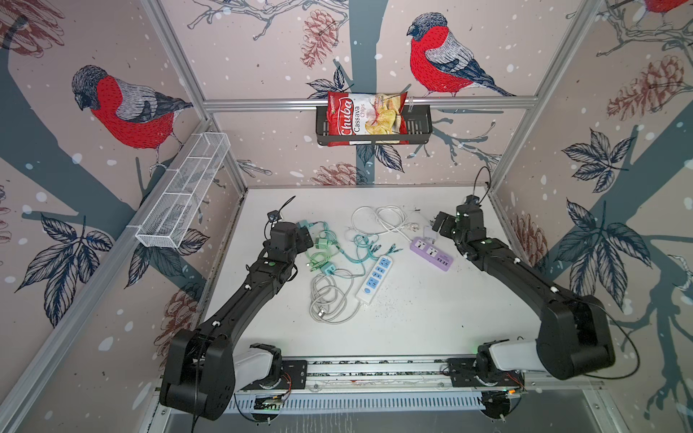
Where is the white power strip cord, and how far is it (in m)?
(386, 219), 1.111 m
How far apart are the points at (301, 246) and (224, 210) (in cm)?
58.6
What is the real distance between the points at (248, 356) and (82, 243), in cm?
42.3
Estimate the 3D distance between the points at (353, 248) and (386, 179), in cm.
43.0
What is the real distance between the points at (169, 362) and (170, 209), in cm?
47.6
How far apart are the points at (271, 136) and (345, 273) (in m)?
0.64
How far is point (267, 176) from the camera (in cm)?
125.0
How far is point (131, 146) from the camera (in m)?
0.69
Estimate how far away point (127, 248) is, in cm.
61.2
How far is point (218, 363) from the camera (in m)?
0.40
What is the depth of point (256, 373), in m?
0.59
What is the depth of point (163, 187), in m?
0.73
